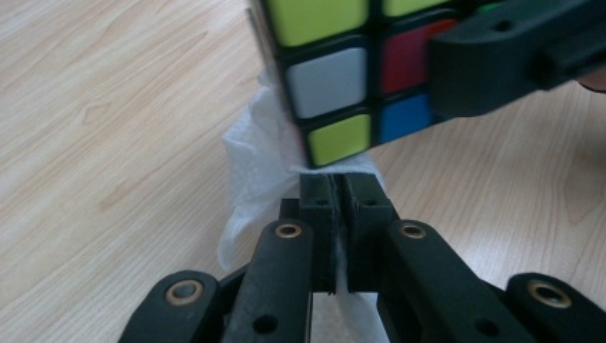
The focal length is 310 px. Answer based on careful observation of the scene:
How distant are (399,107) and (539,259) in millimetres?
161

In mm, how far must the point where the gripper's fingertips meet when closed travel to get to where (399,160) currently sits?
101

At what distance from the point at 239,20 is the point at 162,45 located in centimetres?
6.4

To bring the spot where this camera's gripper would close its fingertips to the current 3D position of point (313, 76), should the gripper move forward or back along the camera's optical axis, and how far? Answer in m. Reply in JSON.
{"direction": "back", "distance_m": 0.052}

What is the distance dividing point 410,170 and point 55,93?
9.41 inches

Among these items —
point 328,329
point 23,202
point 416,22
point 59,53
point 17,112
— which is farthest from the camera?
point 59,53

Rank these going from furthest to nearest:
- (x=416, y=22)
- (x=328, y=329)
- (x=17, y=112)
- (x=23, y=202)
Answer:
(x=17, y=112)
(x=23, y=202)
(x=328, y=329)
(x=416, y=22)

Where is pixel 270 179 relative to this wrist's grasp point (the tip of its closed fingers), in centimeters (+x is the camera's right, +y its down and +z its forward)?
(-2.2, -0.5, 0.9)

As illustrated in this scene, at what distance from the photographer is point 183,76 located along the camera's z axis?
0.721ft

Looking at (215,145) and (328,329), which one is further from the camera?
(215,145)

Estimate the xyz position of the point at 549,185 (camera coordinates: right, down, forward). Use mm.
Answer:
(159, 8, 198)

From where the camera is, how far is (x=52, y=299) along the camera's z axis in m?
0.147

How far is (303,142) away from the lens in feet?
0.253

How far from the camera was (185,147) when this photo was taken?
0.631ft

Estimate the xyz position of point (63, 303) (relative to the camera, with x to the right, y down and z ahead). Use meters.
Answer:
(-0.114, 0.063, 0.147)

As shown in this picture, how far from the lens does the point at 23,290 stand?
0.148 metres

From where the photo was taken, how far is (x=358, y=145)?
83 millimetres

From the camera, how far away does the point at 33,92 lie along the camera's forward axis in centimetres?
20.4

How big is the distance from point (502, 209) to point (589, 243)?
0.051 m

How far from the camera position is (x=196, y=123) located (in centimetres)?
20.1

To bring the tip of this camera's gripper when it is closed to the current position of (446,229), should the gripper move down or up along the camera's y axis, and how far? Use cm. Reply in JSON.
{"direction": "down", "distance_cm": 2.6}

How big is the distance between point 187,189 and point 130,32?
0.484 ft

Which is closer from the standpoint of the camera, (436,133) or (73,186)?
(73,186)

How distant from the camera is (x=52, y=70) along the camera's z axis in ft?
0.702

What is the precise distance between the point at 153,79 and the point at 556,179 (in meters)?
0.280

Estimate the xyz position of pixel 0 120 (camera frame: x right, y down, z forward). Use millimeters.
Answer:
(-189, -32, 192)

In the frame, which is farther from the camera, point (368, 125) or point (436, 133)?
point (436, 133)
